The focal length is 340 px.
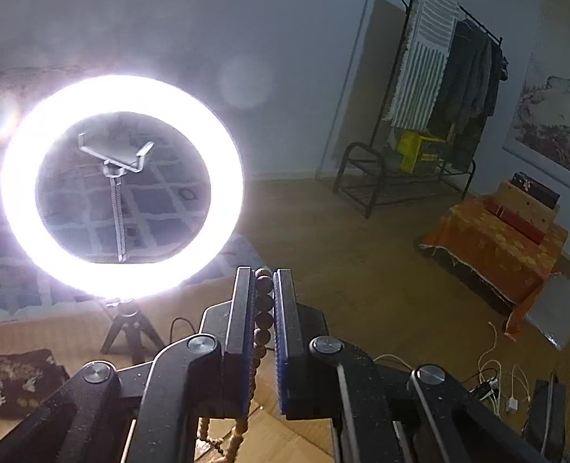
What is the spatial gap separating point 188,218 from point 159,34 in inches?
36.01

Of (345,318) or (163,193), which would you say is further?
(345,318)

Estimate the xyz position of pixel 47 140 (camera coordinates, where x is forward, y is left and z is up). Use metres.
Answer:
(0.238, 0.213, 0.077)

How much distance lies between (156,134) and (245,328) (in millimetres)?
258

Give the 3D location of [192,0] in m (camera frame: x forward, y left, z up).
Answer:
(1.213, 0.407, 1.035)

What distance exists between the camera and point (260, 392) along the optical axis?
495 millimetres

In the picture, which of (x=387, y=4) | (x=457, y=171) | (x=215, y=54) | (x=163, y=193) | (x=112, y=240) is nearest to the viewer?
(x=112, y=240)

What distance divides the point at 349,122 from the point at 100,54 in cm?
163.9

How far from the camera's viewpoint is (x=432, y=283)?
1.524m

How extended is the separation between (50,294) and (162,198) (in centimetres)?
51.3

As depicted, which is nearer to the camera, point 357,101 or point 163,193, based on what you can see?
point 163,193

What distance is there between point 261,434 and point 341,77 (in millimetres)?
1999

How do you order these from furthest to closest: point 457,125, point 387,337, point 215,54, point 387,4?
point 457,125 → point 387,4 → point 215,54 → point 387,337

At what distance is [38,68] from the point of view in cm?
93.4

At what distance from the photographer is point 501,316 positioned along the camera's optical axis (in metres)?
1.381

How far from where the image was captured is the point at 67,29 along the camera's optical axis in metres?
0.955

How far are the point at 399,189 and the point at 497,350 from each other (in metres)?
1.563

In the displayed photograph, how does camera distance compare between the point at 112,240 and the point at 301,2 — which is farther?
the point at 301,2

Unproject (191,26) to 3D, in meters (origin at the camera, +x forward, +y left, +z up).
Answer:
(1.289, 0.421, 0.931)

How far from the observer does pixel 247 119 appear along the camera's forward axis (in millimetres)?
1765

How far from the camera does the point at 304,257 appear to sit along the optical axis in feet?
4.900

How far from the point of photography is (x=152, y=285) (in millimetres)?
384

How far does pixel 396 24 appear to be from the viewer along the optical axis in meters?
1.914
